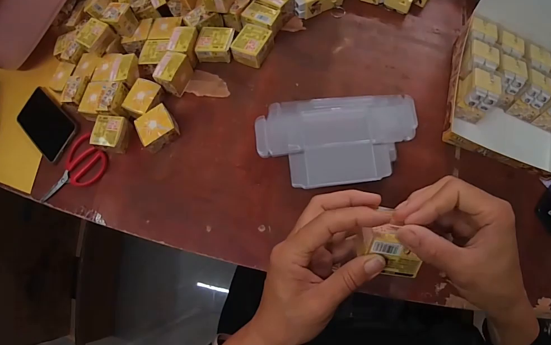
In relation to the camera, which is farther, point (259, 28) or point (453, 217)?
point (259, 28)

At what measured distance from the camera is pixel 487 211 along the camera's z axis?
0.218 meters

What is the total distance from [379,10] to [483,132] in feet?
0.882

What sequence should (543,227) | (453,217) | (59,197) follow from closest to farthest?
1. (453,217)
2. (543,227)
3. (59,197)

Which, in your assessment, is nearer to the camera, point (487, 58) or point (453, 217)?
point (453, 217)

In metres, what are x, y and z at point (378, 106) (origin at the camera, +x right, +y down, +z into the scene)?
(0.133, -0.088, 0.430)

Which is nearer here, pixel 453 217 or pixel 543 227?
pixel 453 217

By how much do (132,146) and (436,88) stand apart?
0.467 meters

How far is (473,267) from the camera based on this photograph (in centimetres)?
21.5

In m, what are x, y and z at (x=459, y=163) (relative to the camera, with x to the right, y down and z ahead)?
(0.262, -0.016, 0.442)

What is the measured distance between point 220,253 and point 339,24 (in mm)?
391

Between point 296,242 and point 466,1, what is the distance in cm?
58.2

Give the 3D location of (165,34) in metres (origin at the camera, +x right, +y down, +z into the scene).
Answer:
(-0.176, -0.215, 0.489)

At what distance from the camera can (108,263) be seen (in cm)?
107.5

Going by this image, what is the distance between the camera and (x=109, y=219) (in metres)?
0.451

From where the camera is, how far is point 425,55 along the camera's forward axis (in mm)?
496

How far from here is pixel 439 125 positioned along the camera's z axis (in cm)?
45.9

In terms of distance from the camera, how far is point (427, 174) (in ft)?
1.428

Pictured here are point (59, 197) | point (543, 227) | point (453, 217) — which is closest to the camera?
point (453, 217)

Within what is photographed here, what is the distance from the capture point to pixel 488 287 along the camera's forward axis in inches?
8.38

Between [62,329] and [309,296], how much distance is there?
914 mm

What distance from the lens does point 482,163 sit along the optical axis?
0.441m

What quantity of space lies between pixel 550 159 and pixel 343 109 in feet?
1.127
